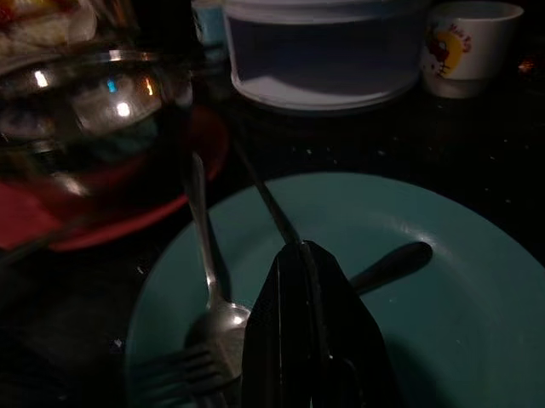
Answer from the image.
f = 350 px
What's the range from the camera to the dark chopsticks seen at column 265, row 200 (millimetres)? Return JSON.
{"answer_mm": 238}
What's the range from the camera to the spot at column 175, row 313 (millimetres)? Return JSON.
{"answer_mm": 178}
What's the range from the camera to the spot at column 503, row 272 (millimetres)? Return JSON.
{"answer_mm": 181}
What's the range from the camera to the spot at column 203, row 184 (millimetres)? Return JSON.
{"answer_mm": 245}
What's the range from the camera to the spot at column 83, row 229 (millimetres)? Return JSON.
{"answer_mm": 227}
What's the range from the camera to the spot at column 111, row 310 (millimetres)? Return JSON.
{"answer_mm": 188}
